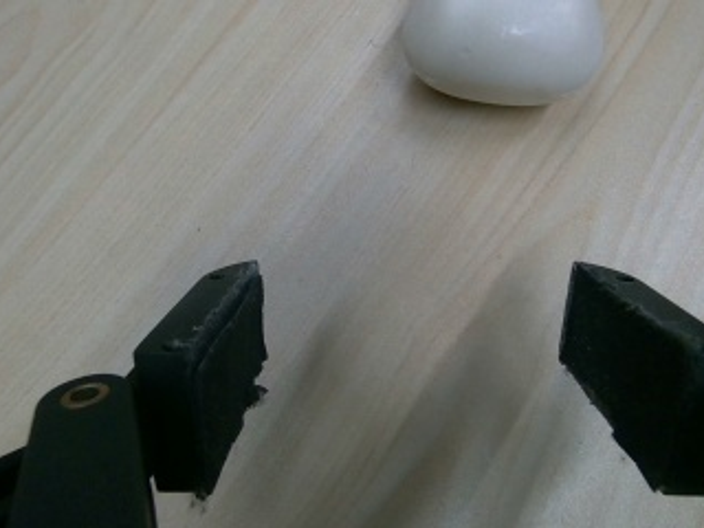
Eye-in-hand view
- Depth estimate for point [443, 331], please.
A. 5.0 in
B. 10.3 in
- A. 5.0 in
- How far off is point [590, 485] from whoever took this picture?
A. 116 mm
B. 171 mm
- A. 116 mm
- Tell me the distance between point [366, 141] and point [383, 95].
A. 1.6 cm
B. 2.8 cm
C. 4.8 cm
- A. 1.6 cm
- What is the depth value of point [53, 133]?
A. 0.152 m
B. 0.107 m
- A. 0.152 m
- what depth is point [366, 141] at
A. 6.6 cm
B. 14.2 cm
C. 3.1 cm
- B. 14.2 cm
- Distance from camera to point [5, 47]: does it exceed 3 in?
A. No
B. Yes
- B. Yes
